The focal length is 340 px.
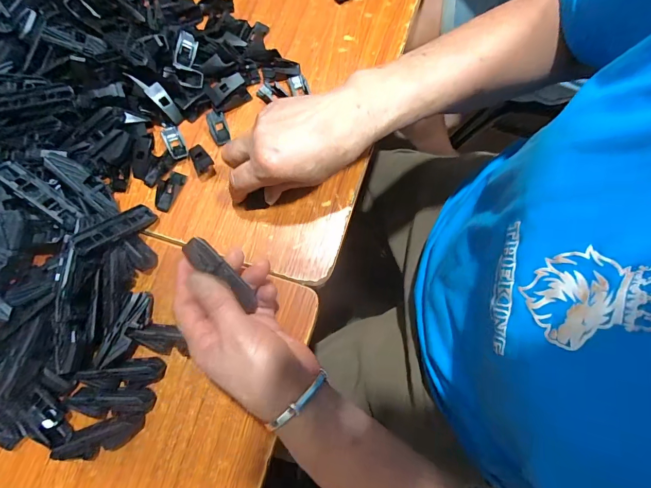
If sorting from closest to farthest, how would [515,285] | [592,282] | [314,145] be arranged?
[592,282]
[515,285]
[314,145]

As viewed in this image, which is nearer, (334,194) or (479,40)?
(479,40)

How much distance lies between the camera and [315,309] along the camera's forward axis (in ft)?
1.064

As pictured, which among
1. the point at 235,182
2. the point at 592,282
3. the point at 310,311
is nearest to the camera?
the point at 592,282

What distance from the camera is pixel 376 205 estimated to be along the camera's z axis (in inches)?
20.57

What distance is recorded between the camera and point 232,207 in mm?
345

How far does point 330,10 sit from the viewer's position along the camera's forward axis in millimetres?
399

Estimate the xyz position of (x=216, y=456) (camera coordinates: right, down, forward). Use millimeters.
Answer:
(-95, 186, 301)

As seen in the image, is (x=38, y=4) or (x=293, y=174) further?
(x=38, y=4)

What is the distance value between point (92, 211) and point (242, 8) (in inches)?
11.13

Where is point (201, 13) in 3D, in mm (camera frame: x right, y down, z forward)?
(-143, -265, 397)

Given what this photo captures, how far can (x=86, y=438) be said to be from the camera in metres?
0.289

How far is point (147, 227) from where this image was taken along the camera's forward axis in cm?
33.8

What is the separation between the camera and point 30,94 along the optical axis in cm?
35.3

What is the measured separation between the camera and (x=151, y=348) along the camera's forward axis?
318 millimetres

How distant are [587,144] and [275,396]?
0.247 m

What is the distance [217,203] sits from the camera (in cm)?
34.7

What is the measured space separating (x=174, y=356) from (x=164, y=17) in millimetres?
365

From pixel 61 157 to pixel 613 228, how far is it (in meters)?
0.419

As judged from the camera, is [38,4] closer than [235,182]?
No

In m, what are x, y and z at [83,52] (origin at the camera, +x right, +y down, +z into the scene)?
(-0.256, -0.203, 0.364)

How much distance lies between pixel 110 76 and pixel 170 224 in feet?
0.543

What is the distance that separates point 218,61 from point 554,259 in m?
0.355
